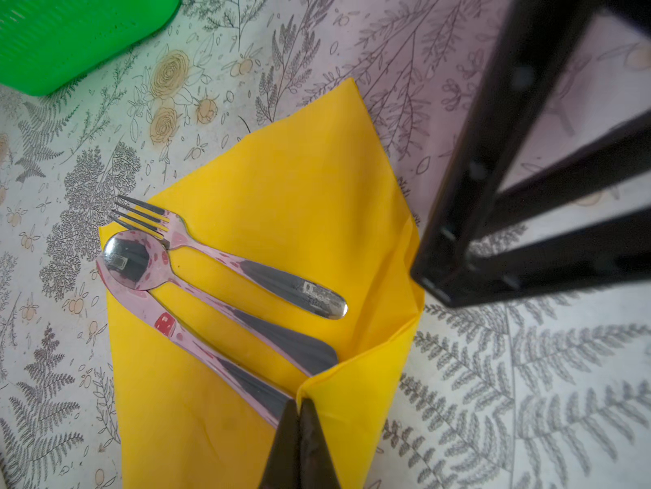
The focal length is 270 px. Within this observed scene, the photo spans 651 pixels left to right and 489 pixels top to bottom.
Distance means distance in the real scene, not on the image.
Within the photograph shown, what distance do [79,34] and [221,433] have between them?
0.941ft

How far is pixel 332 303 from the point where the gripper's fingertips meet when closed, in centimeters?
5.2

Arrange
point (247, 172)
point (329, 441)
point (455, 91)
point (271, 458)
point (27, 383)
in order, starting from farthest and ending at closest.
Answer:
point (27, 383)
point (247, 172)
point (455, 91)
point (329, 441)
point (271, 458)

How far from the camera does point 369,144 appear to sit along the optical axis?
0.147m

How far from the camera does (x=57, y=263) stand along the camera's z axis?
20.3 cm

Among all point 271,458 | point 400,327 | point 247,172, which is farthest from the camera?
point 247,172

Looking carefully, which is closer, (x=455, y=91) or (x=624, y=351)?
(x=624, y=351)

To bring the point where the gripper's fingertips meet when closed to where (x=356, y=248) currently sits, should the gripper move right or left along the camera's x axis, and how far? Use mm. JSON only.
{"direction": "right", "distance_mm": 24}

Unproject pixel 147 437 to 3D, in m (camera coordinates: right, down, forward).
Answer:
(-0.106, 0.107, 0.148)

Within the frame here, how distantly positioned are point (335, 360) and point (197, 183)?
134mm

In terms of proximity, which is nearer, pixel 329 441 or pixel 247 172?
pixel 329 441

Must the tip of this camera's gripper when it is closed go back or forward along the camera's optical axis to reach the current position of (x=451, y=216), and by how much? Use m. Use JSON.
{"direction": "back", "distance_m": 0.029}

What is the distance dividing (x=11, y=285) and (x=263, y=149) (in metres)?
0.261

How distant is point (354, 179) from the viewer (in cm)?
14.6

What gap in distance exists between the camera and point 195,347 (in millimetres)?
151

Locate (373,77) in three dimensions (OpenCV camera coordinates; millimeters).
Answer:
(25, -85, 157)

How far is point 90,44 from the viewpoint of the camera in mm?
210

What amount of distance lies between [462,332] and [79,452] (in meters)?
0.244

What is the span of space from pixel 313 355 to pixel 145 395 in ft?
0.368

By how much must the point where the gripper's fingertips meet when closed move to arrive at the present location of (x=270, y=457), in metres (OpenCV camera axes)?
(-0.004, -0.005, -0.026)

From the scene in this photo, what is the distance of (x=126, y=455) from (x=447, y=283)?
203 mm

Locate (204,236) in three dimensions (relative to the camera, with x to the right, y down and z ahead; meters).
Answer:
(-0.076, -0.004, 0.165)

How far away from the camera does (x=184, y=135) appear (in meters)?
0.190

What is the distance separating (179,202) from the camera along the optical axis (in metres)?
0.177

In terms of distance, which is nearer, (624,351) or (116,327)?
(624,351)

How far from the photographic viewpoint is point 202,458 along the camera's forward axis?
137 mm

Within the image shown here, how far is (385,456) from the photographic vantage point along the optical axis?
0.385ft
